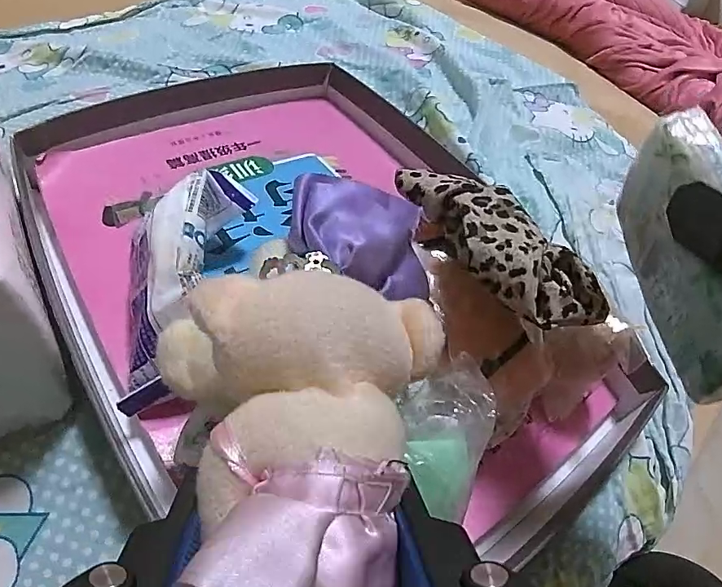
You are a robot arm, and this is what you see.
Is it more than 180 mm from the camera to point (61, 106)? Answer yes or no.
yes

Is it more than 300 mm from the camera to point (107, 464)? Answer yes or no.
no

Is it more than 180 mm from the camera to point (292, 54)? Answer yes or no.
yes

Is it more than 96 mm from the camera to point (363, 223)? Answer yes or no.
yes

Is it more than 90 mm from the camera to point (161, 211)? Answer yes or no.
yes

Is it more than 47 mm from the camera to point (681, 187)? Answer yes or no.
yes

